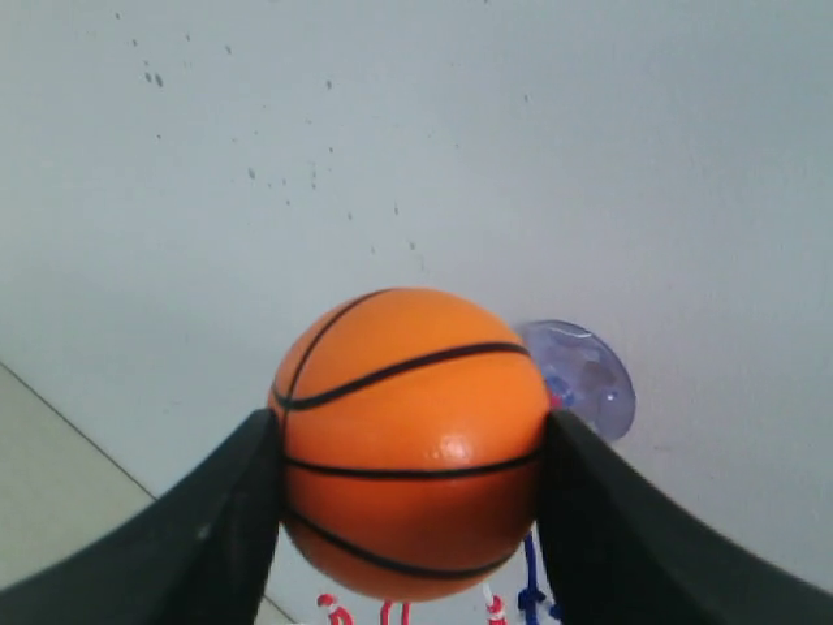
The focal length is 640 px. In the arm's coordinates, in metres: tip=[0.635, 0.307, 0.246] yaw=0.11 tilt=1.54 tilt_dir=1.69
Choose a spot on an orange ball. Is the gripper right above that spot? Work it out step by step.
Orange ball: at (410, 442)
Spot straight below the gripper: (411, 456)
Offset right in the picture ≈ 0.001 m
Offset up in the picture ≈ -0.016 m (as if seen from straight overhead; perspective puts the point's pixel above the landing spot)
Picture right, in the arm's axes = (cos(yaw), sin(yaw)) = (cos(0.11), sin(0.11)) = (0.994, 0.110)
Picture up, in the arm's axes = (-sin(yaw), cos(yaw)) = (-0.110, 0.994)
Move = offset right × picture right + offset up × picture up = 0.001 × (0.994, 0.110) + (-0.016) × (-0.110, 0.994) = (0.003, -0.016) m
Target = tip + move = (0.635, 0.307) + (0.003, -0.016) = (0.638, 0.291) m
Length of the move = √(0.003² + (-0.016)²) = 0.016 m
Lined up (within 0.02 m)? 0.016 < 0.02, so yes
